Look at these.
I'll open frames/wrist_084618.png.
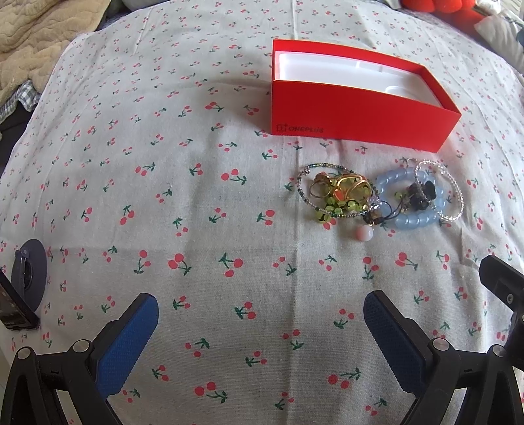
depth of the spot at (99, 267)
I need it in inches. 6.1 inches
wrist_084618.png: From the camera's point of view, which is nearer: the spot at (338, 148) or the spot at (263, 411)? The spot at (263, 411)
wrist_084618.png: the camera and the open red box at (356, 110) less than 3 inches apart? No
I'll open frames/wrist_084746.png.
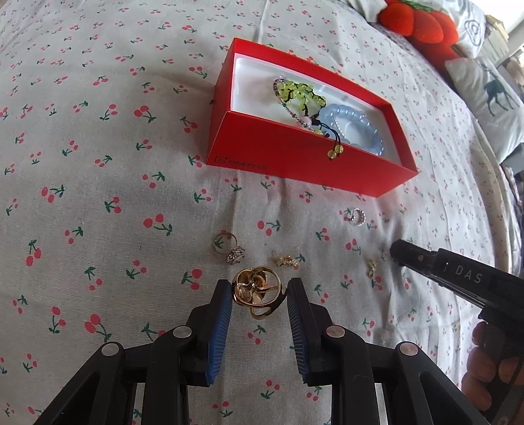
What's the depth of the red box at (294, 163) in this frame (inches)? 6.8 inches
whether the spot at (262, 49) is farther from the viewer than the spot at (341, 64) No
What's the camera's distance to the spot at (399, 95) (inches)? 13.9 inches
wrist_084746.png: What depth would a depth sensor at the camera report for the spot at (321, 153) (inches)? 6.4 inches
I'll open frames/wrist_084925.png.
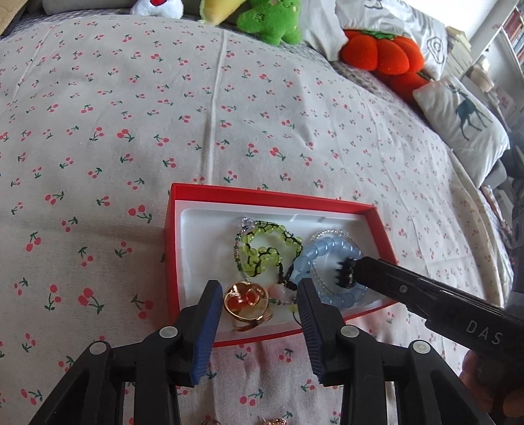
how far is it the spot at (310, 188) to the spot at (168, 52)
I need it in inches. 10.6 inches
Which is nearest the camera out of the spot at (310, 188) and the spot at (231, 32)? The spot at (310, 188)
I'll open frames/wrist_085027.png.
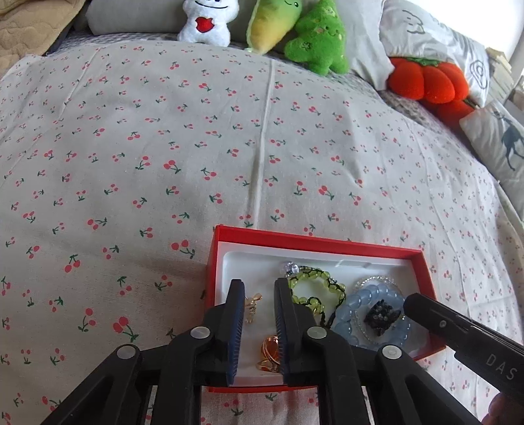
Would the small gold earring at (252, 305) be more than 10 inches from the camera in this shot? No
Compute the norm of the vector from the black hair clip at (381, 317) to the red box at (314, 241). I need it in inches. 3.0 inches
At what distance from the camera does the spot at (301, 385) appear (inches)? 2.5 inches
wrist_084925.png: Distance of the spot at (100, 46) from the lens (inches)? 8.4 inches
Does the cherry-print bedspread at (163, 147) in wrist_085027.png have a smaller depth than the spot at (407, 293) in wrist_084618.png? No
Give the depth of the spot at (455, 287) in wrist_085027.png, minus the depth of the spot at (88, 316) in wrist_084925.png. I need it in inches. 4.7 inches
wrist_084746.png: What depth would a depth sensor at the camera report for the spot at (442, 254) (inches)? 4.9 inches
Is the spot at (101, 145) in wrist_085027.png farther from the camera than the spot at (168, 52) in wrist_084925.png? No
